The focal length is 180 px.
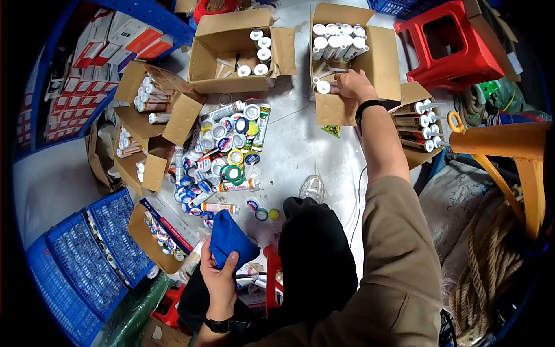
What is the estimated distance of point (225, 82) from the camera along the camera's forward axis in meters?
0.54

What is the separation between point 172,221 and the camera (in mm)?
877

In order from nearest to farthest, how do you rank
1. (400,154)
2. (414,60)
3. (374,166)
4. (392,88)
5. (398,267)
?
(398,267) → (400,154) → (374,166) → (392,88) → (414,60)

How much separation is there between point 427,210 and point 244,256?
0.78 metres

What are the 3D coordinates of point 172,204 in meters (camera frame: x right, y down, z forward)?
(-0.706, 0.204, 0.926)

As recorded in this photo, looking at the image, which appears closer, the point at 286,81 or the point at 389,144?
the point at 389,144

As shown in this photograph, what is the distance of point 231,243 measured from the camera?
0.31m

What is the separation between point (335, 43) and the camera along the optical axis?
0.49 metres

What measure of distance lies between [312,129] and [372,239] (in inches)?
24.22

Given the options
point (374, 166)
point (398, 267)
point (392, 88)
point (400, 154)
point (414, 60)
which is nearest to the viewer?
point (398, 267)

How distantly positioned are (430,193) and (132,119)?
1428mm

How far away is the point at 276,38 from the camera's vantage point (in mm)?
486

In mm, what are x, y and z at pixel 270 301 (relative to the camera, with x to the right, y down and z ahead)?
(-71, 555, 608)

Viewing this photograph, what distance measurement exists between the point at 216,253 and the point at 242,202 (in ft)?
1.91

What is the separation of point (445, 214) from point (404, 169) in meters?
0.52

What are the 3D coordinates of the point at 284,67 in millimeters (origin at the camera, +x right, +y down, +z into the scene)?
(-9, -362, 546)

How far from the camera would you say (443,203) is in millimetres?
524

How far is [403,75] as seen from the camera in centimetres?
67.3

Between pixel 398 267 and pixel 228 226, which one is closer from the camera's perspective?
pixel 398 267

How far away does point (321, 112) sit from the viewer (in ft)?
1.75

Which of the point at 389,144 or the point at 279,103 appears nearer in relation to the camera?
the point at 389,144

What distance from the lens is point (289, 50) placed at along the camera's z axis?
540 millimetres

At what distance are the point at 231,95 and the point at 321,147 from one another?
1.580 feet
